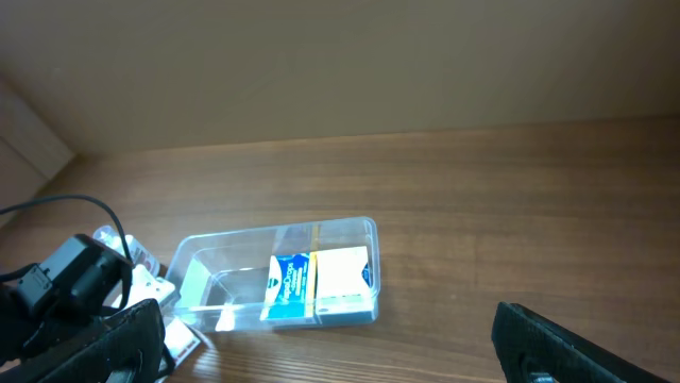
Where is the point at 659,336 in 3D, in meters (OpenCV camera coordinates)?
(0.394, 0.179, 0.418)

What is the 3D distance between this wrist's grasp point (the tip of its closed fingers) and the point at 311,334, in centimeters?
44.9

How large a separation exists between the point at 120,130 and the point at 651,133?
122.4 cm

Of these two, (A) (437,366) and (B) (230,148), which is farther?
(B) (230,148)

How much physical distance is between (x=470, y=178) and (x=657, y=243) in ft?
0.93

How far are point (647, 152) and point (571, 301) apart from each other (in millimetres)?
359

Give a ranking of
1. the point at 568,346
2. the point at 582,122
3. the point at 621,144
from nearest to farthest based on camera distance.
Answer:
1. the point at 568,346
2. the point at 621,144
3. the point at 582,122

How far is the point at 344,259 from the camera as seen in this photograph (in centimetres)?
53.6

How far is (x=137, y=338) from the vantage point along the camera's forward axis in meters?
0.08

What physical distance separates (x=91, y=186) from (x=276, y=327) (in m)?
0.71

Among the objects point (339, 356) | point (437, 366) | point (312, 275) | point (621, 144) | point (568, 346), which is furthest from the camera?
point (621, 144)

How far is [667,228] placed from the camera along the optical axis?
511mm

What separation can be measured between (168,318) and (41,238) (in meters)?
0.51

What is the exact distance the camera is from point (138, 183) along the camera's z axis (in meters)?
0.87

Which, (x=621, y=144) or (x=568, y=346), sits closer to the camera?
(x=568, y=346)

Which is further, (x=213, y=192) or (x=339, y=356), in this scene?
(x=213, y=192)

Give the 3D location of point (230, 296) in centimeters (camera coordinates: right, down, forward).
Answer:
(-17.9, 17.8, 57.8)

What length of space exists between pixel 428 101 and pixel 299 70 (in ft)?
0.92

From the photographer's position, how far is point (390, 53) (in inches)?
26.07

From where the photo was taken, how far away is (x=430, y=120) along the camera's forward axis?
0.76m

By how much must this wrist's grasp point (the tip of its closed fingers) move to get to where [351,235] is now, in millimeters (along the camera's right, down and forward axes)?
(21, 33, 419)

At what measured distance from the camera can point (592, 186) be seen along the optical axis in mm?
589

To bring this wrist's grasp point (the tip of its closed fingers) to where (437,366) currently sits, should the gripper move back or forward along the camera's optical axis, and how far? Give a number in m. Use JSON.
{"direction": "forward", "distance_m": 0.349}

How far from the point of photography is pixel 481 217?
59.1 cm

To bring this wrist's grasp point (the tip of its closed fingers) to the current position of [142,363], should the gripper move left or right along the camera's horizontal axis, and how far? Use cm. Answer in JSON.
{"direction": "left", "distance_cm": 4.7}

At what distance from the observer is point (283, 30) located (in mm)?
660

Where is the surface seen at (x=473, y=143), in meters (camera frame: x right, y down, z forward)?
(0.288, -0.099, 0.726)
